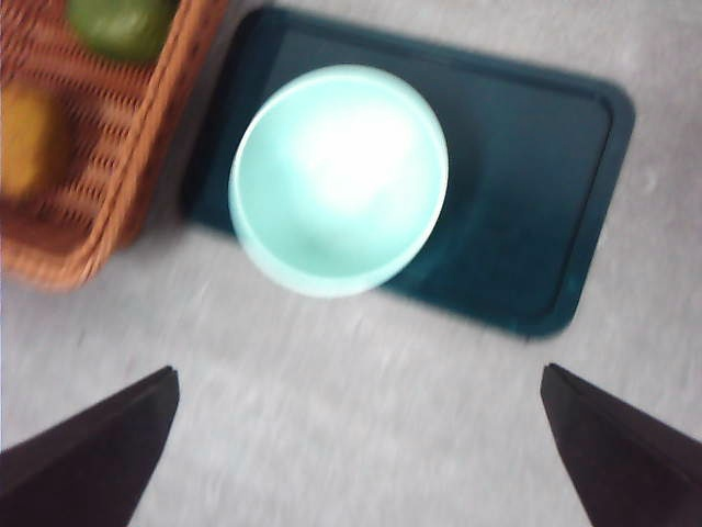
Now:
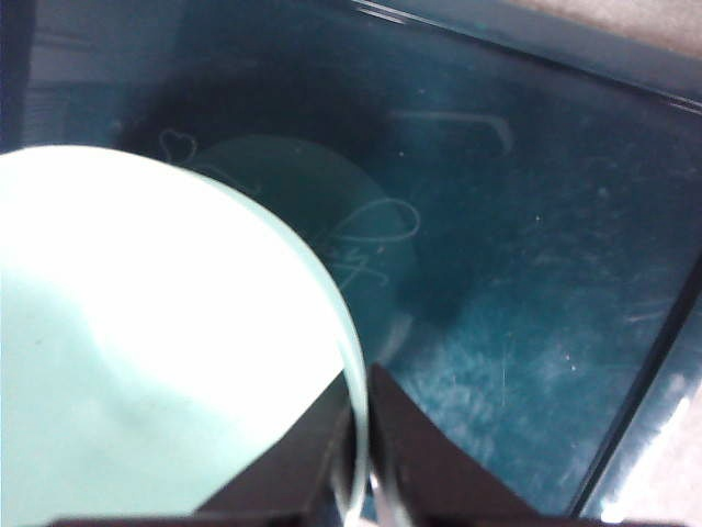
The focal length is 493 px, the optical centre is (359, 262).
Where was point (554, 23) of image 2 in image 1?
[522, 65]
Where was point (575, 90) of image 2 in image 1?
[533, 90]
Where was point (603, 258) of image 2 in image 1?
[555, 159]
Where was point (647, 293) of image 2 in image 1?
[577, 174]
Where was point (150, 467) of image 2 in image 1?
[337, 257]
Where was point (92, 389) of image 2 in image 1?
[306, 227]
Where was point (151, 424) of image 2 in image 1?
[334, 245]
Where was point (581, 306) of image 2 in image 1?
[548, 182]
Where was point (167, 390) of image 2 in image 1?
[341, 232]
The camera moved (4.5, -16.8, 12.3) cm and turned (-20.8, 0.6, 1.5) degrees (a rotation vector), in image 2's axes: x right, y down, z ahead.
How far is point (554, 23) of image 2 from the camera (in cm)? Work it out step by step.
Match in image 1: (522, 65)
Lens distortion: small
Corrected for the turn = (522, 65) rotated by (20.8, -0.6, -1.5) degrees = (549, -195)
Shift in y = -195 - 23 = -218 px
Pixels from centre = -195 - 262 = -457 px
Depth = (focal length * move down - pixels from centre * move ahead) / shift = (493 * (-16.8) - (-457) * 12.3) / (-218) = (-8282.4 - (-5621.1)) / (-218) = -2661.3 / (-218) = 12.2 cm
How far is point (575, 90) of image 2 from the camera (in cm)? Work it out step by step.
Match in image 1: (533, 90)
Lens distortion: small
Corrected for the turn = (533, 90) rotated by (20.8, -0.6, -1.5) degrees = (559, -157)
Shift in y = -157 - 90 = -247 px
Pixels from centre = -157 - 262 = -419 px
Depth = (focal length * move down - pixels from centre * move ahead) / shift = (493 * (-16.8) - (-419) * 12.3) / (-247) = (-8282.4 - (-5153.7)) / (-247) = -3128.7 / (-247) = 12.7 cm
